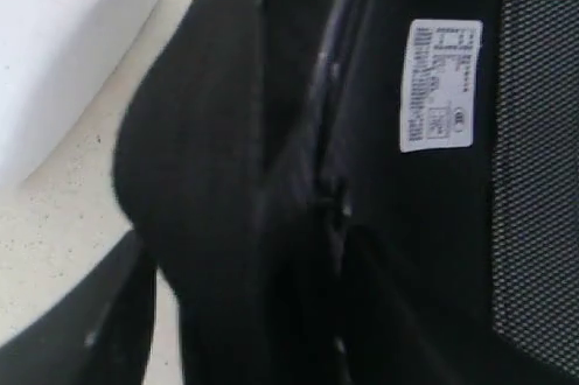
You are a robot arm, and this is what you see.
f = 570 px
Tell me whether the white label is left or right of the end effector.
Right

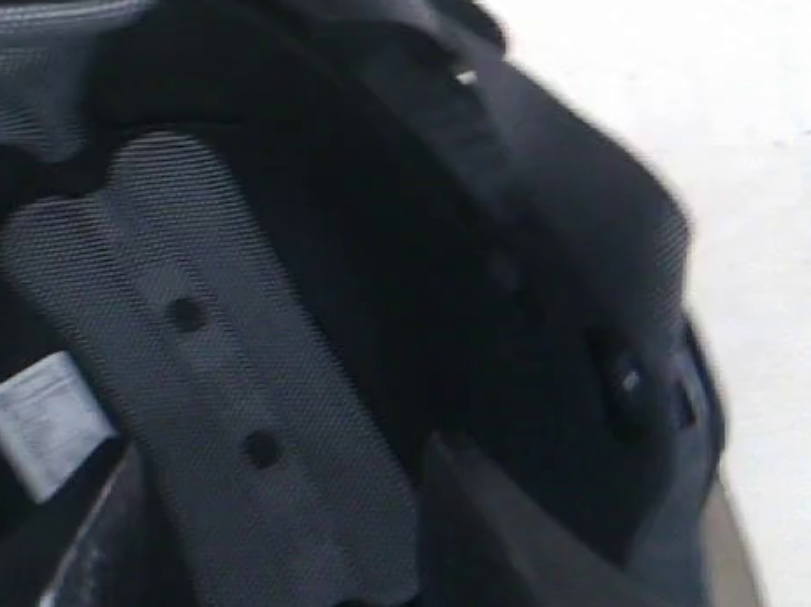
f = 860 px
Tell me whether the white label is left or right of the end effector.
Left

